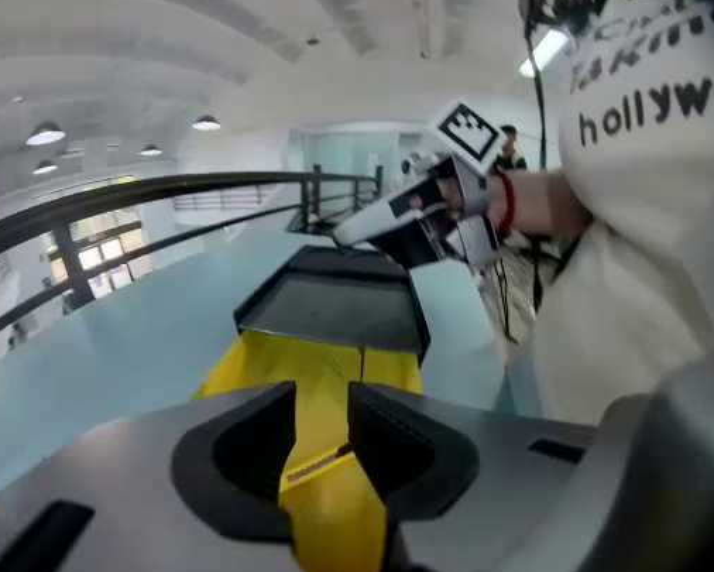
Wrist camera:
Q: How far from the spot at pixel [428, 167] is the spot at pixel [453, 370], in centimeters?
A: ~26.5 cm
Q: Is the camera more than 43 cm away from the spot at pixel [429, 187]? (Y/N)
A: N
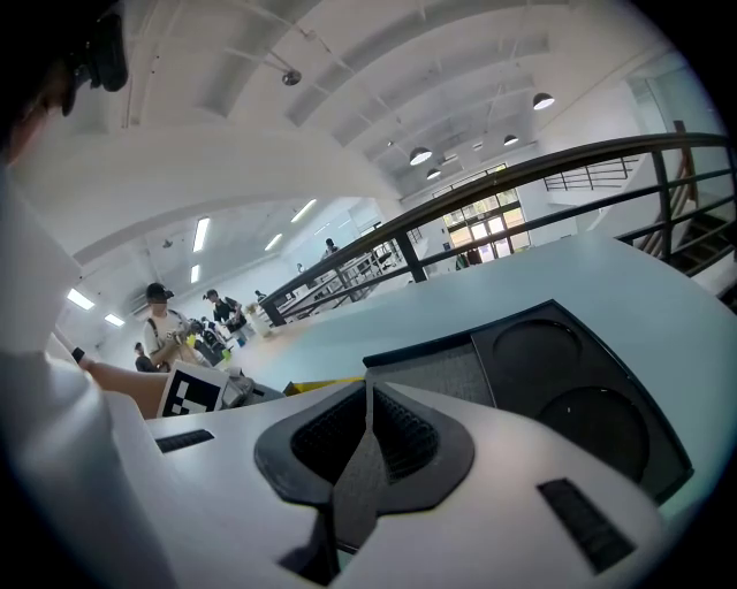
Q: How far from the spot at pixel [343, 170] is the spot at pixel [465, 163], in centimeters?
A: ~488.3 cm
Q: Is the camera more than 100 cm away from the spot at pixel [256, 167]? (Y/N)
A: Y
